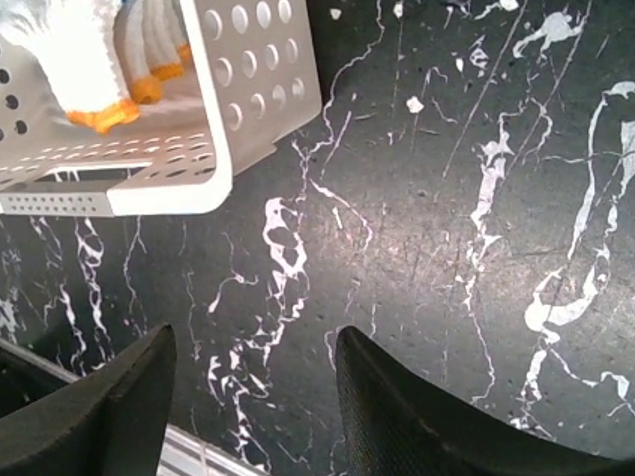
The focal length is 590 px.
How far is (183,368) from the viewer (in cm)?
38.6

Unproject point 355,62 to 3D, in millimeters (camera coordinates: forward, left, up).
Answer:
(246, -15, 71)

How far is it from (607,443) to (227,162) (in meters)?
0.20

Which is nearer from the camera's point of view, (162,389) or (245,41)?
(162,389)

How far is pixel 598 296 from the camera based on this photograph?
23.4 centimetres

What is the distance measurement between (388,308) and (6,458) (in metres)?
0.23

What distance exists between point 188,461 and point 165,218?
0.20 metres

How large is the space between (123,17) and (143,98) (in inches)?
1.37

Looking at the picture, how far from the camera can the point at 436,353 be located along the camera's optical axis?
0.28 meters

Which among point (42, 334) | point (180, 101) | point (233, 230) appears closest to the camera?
point (180, 101)

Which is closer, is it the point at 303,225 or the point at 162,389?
the point at 162,389

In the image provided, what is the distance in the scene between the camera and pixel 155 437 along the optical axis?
11.8cm

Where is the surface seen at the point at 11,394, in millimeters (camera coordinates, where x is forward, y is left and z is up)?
(484, 267, -136)

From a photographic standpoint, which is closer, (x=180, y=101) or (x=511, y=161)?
(x=511, y=161)

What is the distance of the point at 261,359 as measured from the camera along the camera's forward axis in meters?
0.34

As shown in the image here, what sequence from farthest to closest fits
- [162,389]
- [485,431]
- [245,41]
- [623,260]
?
[623,260] → [245,41] → [162,389] → [485,431]

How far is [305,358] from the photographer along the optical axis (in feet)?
1.07

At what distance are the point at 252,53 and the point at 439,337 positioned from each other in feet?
0.50

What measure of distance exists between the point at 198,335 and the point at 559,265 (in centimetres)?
21.8

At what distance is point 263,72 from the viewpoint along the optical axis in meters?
0.21

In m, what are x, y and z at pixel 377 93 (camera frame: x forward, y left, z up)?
(0.246, -0.024, 0.059)

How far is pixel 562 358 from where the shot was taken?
9.90 inches

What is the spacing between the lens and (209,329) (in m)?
0.36
